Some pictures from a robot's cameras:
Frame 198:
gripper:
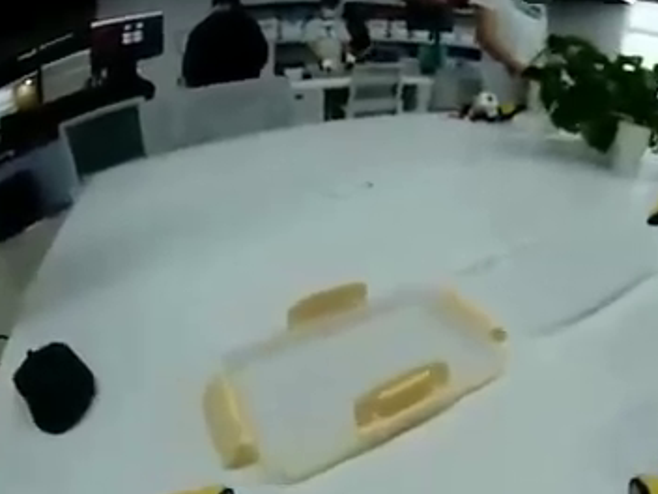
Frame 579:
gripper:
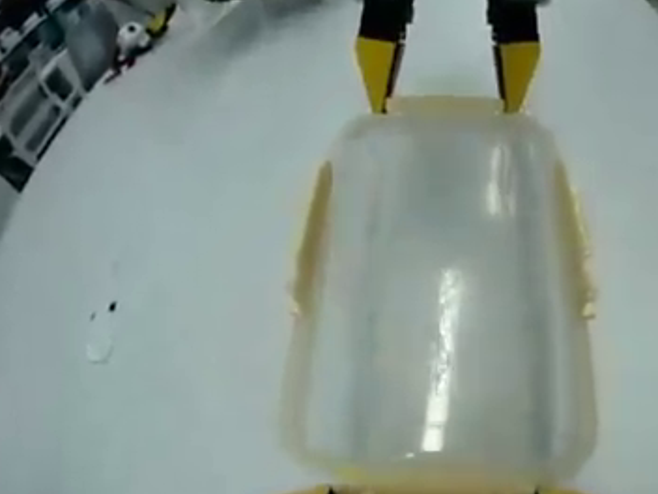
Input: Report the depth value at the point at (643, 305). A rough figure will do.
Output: I'd say 7 in.
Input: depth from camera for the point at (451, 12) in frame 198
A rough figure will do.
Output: Close to 138 in.
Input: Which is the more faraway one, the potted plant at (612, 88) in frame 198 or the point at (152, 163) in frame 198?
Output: The point at (152, 163) in frame 198 sits farther back.
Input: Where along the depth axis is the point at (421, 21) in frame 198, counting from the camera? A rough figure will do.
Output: I'd estimate 141 in.
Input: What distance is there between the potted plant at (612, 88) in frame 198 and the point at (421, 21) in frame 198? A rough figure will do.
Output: About 143 in apart.
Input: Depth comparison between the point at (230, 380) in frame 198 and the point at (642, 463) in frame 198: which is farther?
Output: The point at (230, 380) in frame 198, by depth.
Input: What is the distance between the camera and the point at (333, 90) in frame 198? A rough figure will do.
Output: Looks like 109 in.
